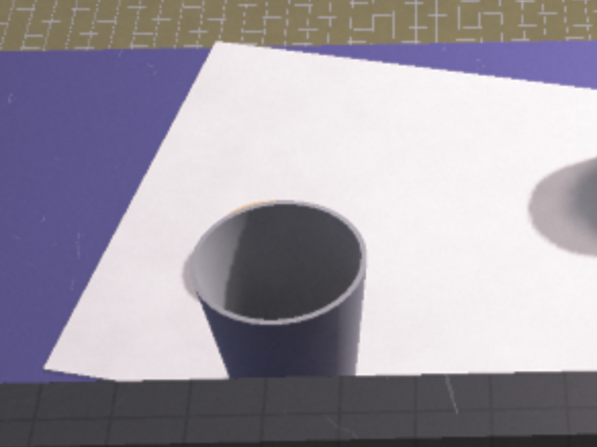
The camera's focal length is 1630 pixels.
The camera sees the point at [274, 233] at a depth of 89.7 cm.
The segment joining the point at [289, 305] and the cup at [281, 282] has a length of 1.7 cm.
When the point at [33, 109] and the cup at [281, 282] are compared by camera distance, the farther is the point at [33, 109].
The estimated distance from the point at [211, 98] to the point at [274, 233] is 25.6 cm.
The 3D distance between the point at [291, 343] and the point at [33, 109] comes to 37.8 cm.
Depth comparison of the point at [264, 356] and the point at [366, 211]: the farther is the point at [366, 211].
The nearer to the camera, of the point at [289, 305] and the point at [211, 98], is the point at [289, 305].
